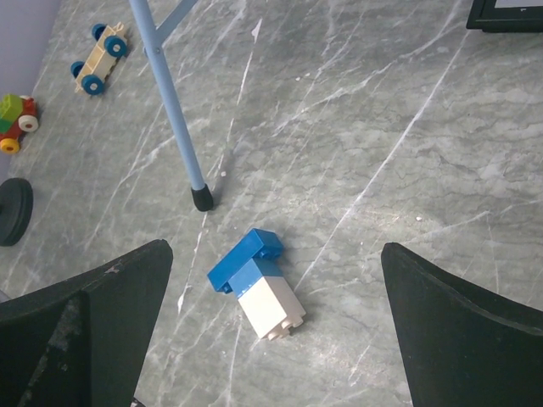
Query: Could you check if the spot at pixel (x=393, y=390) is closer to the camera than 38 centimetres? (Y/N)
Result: Y
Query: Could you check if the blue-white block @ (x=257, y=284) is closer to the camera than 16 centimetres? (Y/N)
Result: N
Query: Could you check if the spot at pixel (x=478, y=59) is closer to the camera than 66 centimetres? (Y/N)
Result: Y
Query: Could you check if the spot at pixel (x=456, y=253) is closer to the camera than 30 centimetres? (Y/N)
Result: Y
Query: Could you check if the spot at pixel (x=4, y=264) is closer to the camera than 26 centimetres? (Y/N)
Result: N
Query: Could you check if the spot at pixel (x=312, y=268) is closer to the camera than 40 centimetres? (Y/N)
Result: Y
